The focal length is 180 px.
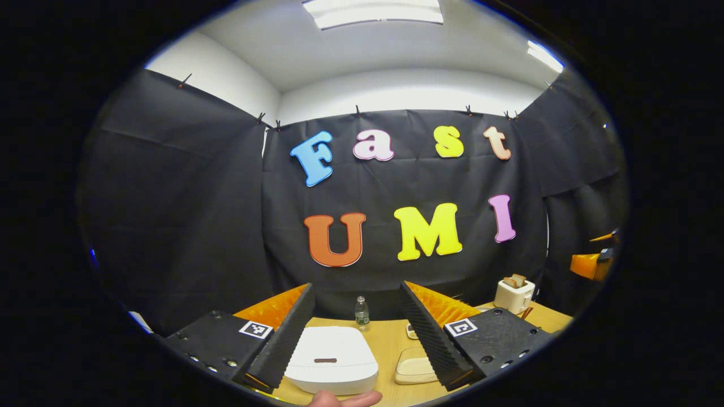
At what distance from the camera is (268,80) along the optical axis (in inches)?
44.92

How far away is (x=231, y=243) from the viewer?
660 millimetres

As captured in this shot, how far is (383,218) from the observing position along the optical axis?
2.782 feet

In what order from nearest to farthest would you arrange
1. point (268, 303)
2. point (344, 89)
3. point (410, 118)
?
point (268, 303), point (410, 118), point (344, 89)

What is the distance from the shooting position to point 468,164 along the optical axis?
2.693ft

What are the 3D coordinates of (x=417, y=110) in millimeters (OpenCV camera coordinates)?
(350, -669, 933)

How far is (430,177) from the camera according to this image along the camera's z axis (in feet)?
2.777

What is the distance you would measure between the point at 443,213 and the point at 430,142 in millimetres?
449

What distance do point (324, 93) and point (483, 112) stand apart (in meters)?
1.241

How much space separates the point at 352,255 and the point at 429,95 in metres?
1.312

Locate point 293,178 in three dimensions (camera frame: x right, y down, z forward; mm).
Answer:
(-374, -170, 946)

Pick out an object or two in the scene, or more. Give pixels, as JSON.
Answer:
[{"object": "closed white rice cooker", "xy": [331, 359]}]

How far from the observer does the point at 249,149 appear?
82.2 centimetres

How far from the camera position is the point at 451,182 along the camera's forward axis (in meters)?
0.830

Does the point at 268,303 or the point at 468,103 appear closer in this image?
the point at 268,303

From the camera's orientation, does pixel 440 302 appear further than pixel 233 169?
No

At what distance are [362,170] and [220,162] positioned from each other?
73.1 centimetres

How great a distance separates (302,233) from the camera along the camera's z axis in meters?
0.878
